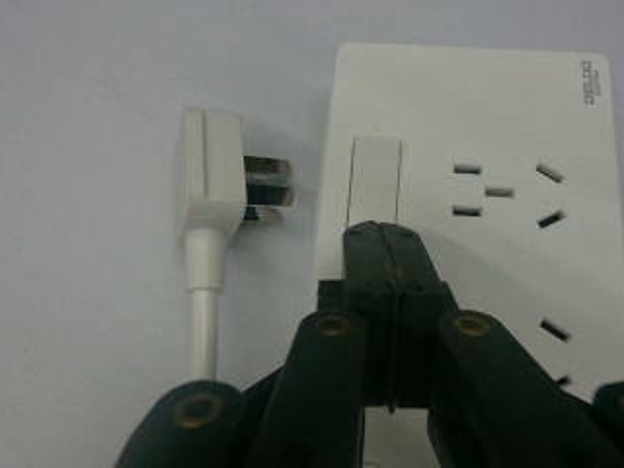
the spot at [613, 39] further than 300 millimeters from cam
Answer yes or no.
No.
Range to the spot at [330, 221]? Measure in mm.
Looks like 118 millimeters.
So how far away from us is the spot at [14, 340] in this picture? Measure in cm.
Depth: 14.7 centimeters.
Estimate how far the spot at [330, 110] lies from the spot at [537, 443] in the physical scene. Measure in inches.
My estimate is 4.1 inches.
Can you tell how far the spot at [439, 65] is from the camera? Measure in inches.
Its depth is about 5.0 inches.
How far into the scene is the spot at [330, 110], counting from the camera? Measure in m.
That's 0.127 meters.
